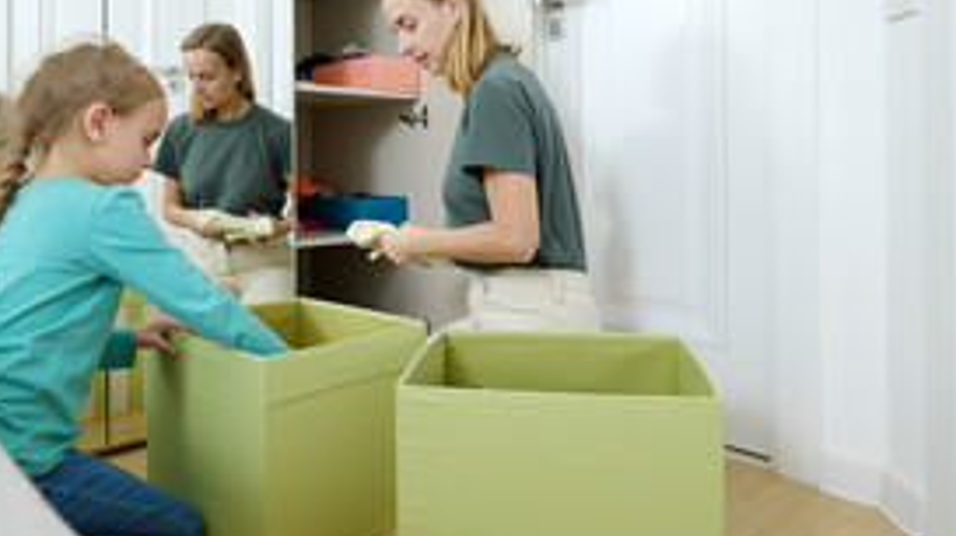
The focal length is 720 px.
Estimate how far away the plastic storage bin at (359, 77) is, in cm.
202.5
